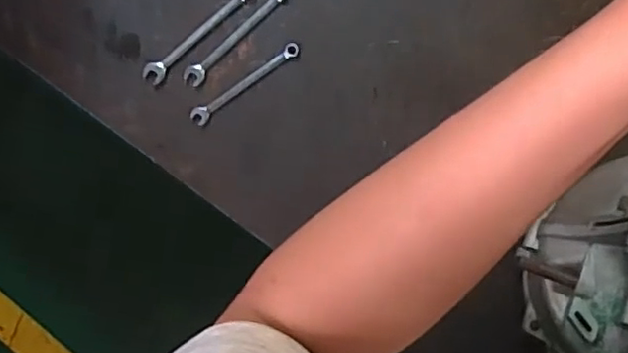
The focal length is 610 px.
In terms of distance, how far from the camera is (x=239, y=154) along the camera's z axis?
0.746m

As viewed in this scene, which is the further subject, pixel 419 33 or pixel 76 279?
pixel 76 279

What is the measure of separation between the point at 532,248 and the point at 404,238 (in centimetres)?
42.2

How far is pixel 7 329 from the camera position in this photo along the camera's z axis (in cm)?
145.7

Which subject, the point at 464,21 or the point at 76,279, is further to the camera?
the point at 76,279

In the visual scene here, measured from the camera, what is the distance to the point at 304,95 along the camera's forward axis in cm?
75.0

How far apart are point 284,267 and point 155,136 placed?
505 millimetres

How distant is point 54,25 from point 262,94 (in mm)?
282

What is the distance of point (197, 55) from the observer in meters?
0.761

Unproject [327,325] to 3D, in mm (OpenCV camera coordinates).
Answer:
(6, 68, 276)

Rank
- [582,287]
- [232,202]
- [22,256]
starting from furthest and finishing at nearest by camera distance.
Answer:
[22,256] → [232,202] → [582,287]

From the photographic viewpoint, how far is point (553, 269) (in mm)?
591

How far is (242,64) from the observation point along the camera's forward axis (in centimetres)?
76.0

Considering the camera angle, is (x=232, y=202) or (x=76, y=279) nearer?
(x=232, y=202)

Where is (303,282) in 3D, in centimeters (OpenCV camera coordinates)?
(-0.5, 4.8, 28.0)

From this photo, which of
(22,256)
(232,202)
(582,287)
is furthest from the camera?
(22,256)

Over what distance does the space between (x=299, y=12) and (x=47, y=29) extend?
1.051ft

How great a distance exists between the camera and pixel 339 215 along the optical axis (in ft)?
0.924

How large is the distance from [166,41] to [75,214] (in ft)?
2.534

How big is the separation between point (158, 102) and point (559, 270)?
0.497 metres

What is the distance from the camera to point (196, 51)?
0.761m

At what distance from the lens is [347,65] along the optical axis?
2.446 ft

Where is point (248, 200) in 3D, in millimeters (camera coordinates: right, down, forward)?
(-79, 29, 735)
